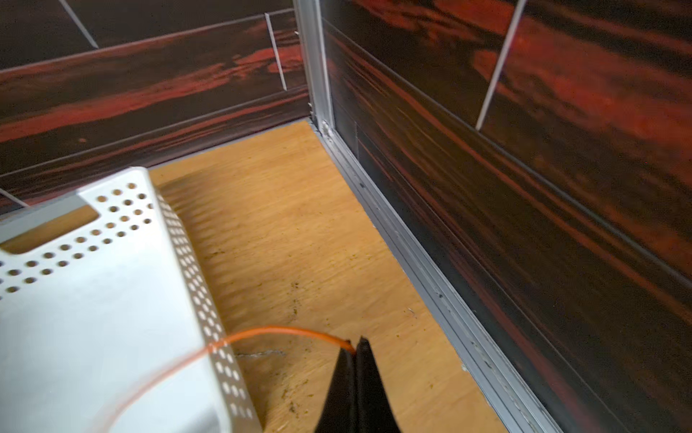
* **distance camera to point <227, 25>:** 357 mm.
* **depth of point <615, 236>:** 125 mm.
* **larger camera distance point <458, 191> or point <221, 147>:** Point <221, 147>.
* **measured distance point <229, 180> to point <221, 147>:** 93 mm.
